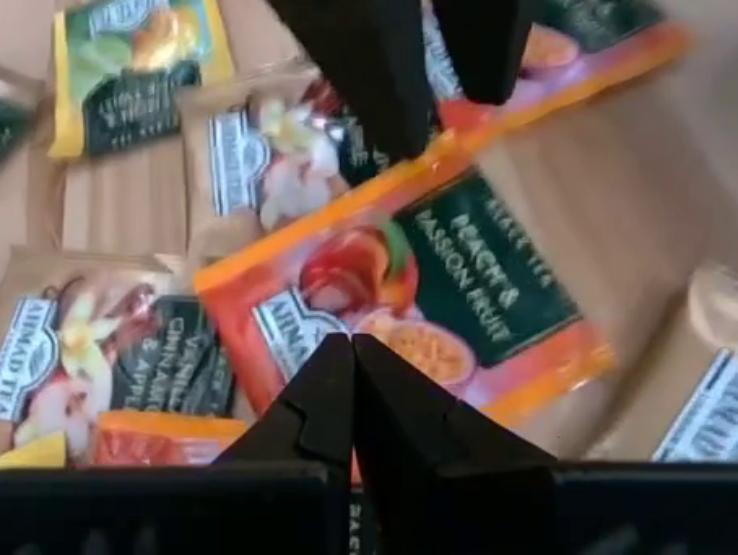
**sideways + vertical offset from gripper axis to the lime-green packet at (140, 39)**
left by 7.0 cm, then up by 6.4 cm

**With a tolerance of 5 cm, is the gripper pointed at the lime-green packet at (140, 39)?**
nope

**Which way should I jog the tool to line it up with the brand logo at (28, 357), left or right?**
left

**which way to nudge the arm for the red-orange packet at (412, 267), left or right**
right

